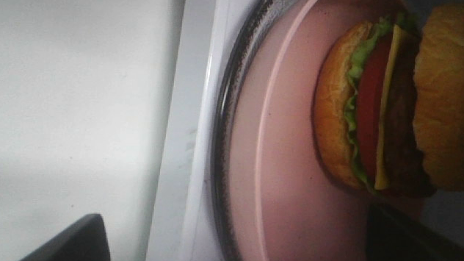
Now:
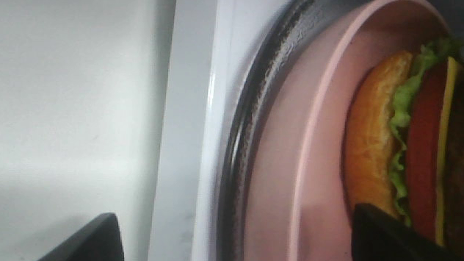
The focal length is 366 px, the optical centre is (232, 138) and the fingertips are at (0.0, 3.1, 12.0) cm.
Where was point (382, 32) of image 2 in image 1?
[352, 6]
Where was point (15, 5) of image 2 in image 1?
out of view
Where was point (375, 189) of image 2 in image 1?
[333, 125]
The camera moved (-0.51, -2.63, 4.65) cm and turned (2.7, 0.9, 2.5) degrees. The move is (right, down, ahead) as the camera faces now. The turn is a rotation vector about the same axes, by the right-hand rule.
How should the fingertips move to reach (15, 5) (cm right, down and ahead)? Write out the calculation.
Same point in image 1: out of view, so can't triangulate
Estimated depth ≈ 11.6 cm
Right of the camera = (x − centre x) × depth ÷ focal length = (15 − 232) × 11.6 ÷ 366 = -6.9 cm
Down from the camera = (y − centre y) × depth ÷ focal length = (5 − 138) × 11.6 ÷ 366 = -4.2 cm
From the fingertips = (right, down, depth) − fingertips = (-6.9, -4.2, 11.6) − (0.0, 3.1, 12.0) = (-6.9, -7.3, -0.4) cm
Is that point where the fingertips would close? no
